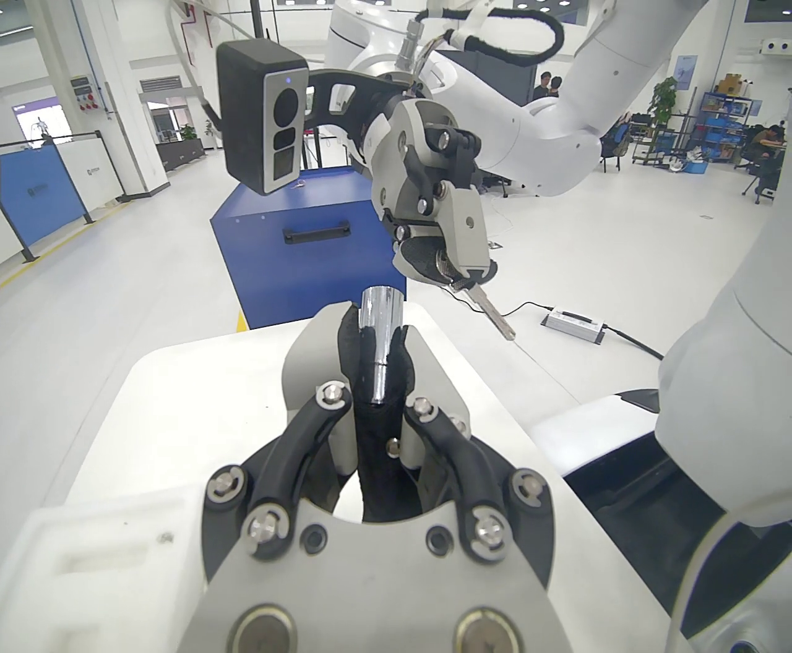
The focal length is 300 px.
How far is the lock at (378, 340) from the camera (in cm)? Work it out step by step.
Real size: about 4.9 cm
Edges: (375, 402), (382, 285)
Apparent size = sqrt((382 - 375)^2 + (402 - 285)^2) = 117 px
Distance from the camera = focal length * real size / apparent size = 300 * 4.9 / 117 = 12.6 cm
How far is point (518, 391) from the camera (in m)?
1.253
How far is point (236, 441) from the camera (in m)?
0.409
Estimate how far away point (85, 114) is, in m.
3.930
